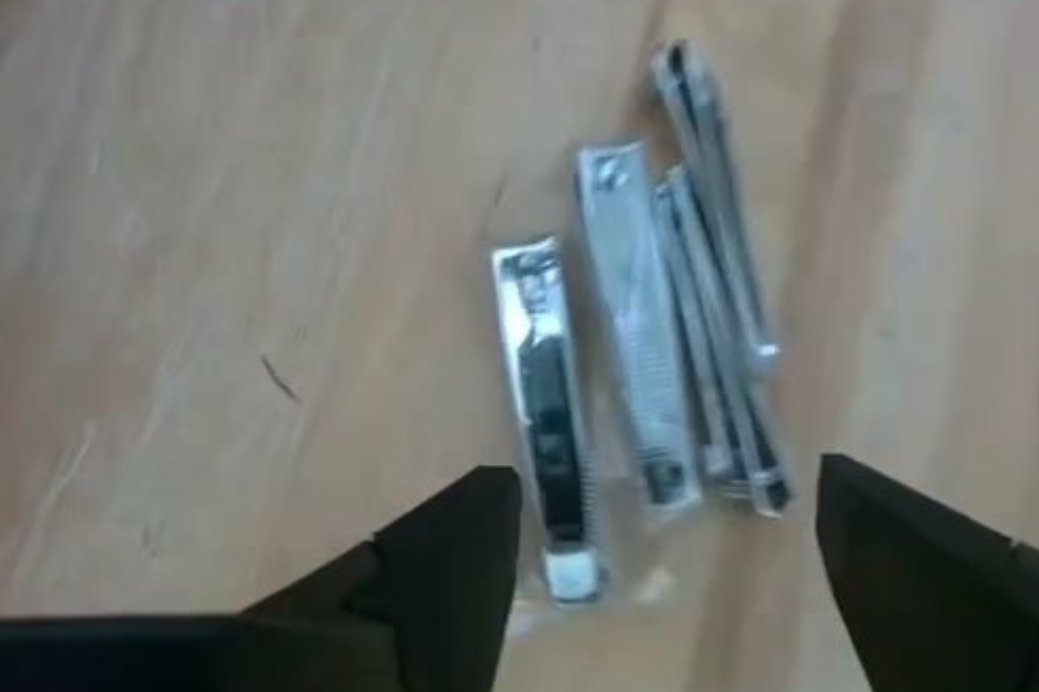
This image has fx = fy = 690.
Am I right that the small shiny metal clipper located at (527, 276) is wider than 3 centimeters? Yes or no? No
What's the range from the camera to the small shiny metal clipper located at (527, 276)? About 14.9 centimeters
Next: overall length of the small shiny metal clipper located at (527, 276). About 7.7 centimeters
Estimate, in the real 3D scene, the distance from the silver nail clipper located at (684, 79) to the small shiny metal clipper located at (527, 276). About 6.0 centimeters
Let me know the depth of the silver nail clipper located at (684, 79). About 16.0 centimeters
